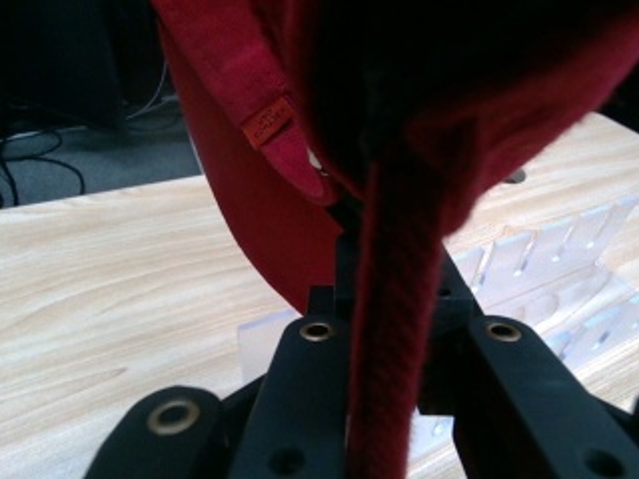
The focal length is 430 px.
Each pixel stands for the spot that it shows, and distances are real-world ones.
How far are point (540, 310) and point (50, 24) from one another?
4.715ft

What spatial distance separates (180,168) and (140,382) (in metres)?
1.35

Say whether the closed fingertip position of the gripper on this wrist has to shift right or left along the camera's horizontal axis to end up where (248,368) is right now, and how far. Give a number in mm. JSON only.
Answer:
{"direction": "left", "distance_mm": 50}

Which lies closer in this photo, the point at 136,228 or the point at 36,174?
the point at 136,228

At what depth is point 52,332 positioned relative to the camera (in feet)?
0.84

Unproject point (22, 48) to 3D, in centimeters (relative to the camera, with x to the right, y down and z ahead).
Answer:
(-88.0, -56.7, 132.3)

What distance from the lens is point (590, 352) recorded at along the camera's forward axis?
0.793ft

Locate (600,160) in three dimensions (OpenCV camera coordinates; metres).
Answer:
(0.313, -0.088, 0.461)

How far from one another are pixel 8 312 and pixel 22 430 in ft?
0.27

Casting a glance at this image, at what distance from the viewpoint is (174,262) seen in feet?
1.00

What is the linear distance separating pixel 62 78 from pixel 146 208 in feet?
4.14

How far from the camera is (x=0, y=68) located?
4.680ft

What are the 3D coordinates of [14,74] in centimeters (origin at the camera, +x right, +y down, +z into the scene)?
(-96.8, -52.5, 141.9)

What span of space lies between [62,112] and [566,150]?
151.2cm

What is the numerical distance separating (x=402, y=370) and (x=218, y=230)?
0.29 meters

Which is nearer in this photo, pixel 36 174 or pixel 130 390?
pixel 130 390

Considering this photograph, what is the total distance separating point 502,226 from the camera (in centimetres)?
36.1

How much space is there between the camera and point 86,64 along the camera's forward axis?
125.7 centimetres

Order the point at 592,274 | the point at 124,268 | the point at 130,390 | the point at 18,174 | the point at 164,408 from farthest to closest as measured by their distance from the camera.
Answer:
the point at 18,174, the point at 592,274, the point at 124,268, the point at 130,390, the point at 164,408

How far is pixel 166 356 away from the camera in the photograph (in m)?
0.25

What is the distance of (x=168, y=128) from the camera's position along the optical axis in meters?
1.67

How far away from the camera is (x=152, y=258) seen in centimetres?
30.7

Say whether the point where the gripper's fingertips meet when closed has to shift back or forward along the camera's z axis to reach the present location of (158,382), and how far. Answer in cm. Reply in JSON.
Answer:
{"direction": "forward", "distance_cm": 12.7}

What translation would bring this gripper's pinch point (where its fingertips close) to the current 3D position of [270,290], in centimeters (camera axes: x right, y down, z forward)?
(-4.8, 2.8, 18.1)

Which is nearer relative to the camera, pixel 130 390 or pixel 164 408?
pixel 164 408

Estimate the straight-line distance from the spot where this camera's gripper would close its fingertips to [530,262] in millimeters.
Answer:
212

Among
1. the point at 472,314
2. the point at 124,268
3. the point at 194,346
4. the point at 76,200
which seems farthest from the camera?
the point at 76,200
